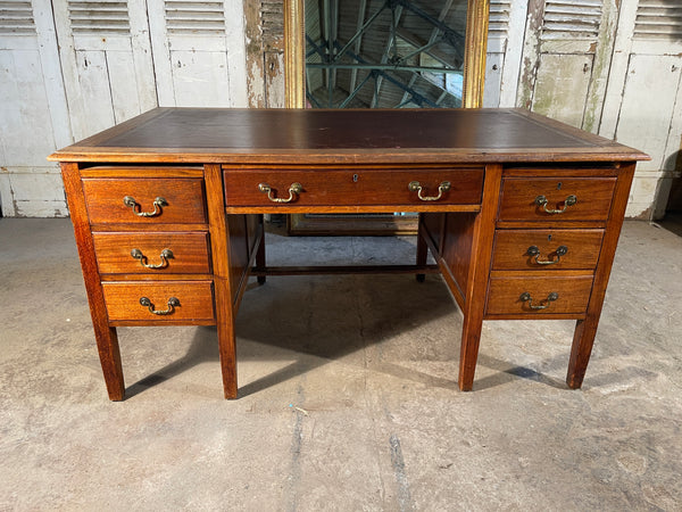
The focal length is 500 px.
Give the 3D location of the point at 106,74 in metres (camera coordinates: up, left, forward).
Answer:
(1.35, 1.74, 3.69)

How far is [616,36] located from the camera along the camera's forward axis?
3.68 meters

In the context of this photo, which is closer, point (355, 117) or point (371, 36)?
point (355, 117)

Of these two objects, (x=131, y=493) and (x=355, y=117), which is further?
(x=355, y=117)

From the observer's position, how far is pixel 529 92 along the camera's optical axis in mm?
3785

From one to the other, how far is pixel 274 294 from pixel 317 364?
76 cm

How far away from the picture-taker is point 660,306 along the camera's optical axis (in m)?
2.71

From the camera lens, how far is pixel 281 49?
11.8 ft

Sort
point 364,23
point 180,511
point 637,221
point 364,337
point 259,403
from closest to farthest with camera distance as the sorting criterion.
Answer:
point 180,511, point 259,403, point 364,337, point 364,23, point 637,221

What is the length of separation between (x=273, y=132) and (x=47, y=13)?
2690 mm

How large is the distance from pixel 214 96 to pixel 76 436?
269 cm

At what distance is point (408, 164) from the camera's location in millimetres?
1660

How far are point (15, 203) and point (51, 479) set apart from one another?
320 centimetres

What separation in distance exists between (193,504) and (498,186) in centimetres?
141

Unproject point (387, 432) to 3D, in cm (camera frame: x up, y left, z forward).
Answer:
(-64, -17, 179)

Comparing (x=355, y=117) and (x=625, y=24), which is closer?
(x=355, y=117)

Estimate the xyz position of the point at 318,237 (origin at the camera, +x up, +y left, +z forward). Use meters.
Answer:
(0.14, 0.17, 3.79)

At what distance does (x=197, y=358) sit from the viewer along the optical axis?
2.24 metres

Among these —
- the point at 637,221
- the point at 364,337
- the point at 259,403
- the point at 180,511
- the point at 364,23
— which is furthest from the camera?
the point at 637,221

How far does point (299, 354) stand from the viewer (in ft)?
7.47

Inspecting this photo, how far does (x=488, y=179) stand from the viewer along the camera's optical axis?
169 cm

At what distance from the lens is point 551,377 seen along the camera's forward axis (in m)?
2.13

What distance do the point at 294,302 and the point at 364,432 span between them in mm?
1090
